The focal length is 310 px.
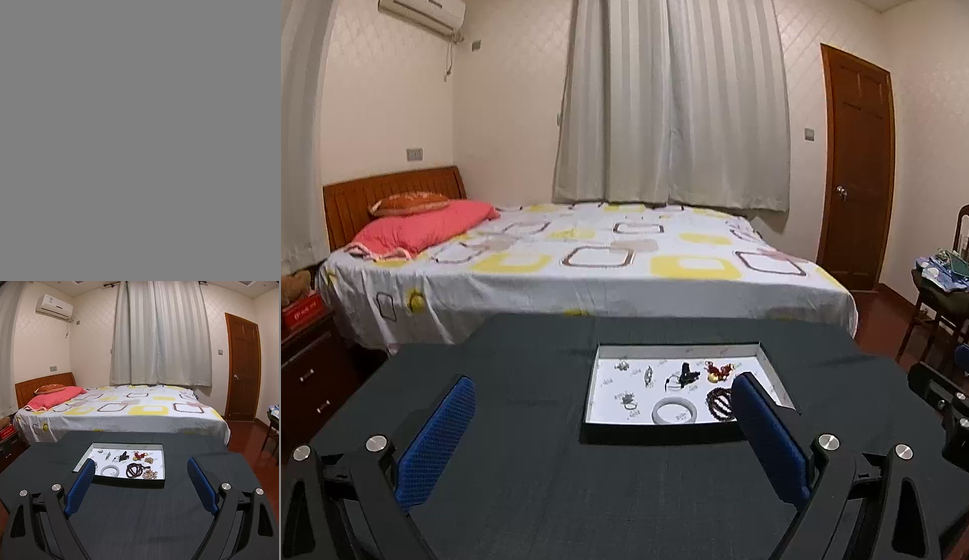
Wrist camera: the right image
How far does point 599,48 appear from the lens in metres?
1.73

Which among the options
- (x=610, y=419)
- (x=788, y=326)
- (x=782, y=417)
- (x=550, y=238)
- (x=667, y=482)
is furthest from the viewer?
(x=550, y=238)

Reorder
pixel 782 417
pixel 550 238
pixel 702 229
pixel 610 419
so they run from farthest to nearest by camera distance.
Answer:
pixel 702 229, pixel 550 238, pixel 610 419, pixel 782 417

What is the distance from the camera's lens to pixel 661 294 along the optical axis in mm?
798

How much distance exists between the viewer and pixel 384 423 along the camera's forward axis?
0.36 metres

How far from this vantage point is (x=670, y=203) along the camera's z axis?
2089 mm

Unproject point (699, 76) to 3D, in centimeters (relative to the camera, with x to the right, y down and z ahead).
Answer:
(52.1, -136.0, 173.4)

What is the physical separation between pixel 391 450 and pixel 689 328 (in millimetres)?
709

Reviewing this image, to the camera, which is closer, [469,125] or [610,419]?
[610,419]

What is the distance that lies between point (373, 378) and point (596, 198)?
6.064 feet

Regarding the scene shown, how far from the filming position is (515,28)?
1.72 meters

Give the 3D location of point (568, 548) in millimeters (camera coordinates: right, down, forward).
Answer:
(-55, 287, 238)

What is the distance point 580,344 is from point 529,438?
266 millimetres

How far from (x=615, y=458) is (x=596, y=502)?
7.4 cm

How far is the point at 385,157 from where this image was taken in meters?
1.36

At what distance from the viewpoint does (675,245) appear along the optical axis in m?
1.12

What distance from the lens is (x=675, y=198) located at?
6.793 feet

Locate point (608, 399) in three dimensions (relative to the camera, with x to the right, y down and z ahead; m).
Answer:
(-0.024, 0.192, 0.479)

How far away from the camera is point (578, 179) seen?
2.04 metres

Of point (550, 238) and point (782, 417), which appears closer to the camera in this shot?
point (782, 417)

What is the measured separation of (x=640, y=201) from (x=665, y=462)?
1.87m

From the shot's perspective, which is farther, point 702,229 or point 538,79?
point 538,79

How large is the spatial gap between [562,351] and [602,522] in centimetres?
37.3
